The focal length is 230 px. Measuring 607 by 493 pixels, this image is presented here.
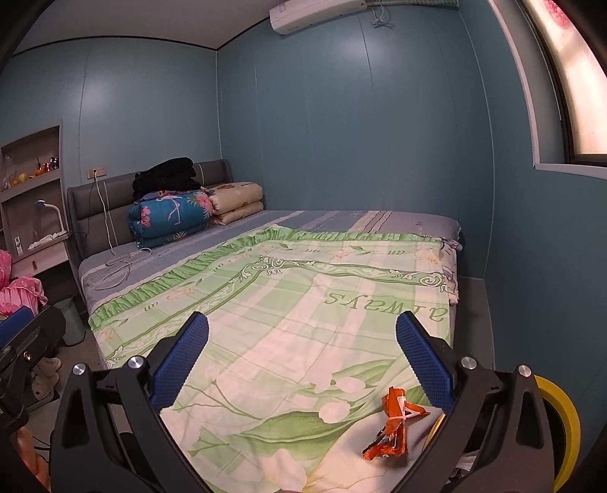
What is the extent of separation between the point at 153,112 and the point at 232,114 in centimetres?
91.4

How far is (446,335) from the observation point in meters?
0.433

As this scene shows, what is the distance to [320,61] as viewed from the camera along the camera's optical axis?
154.9 cm

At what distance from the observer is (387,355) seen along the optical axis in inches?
16.18

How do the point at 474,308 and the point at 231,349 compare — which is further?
the point at 474,308

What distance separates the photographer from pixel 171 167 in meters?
1.530

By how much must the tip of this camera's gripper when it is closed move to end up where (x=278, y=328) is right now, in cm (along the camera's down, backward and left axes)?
(16.6, -42.3, 6.3)

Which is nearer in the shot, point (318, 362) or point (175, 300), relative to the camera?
point (318, 362)

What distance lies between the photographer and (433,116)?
4.160ft

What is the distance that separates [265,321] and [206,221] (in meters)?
1.394

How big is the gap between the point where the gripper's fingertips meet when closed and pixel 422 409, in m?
0.321

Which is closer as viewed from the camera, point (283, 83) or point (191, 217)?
point (191, 217)

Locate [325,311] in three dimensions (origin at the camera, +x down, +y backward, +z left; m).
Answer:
(0.170, -0.599, -0.058)

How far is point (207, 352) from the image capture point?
0.471 meters

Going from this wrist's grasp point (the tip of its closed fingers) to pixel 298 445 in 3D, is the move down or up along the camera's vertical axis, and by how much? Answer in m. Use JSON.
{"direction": "down", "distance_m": 0.253}

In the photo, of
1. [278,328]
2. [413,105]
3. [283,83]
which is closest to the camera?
[278,328]

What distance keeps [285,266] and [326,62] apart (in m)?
1.787

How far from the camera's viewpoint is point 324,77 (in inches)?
62.76

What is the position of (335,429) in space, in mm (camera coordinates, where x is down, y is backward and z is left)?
(277, -271, -49)

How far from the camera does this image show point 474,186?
1265mm

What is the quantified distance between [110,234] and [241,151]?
1608mm

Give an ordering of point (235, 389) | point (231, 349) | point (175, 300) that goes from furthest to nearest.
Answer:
point (175, 300), point (231, 349), point (235, 389)

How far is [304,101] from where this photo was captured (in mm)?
1773

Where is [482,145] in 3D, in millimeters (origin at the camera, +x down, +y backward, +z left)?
(-689, -1132, -1224)

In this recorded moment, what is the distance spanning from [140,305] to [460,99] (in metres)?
2.135

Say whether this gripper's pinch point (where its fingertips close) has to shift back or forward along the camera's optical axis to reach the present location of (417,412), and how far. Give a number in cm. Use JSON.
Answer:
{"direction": "forward", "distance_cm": 13.2}

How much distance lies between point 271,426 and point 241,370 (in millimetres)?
152
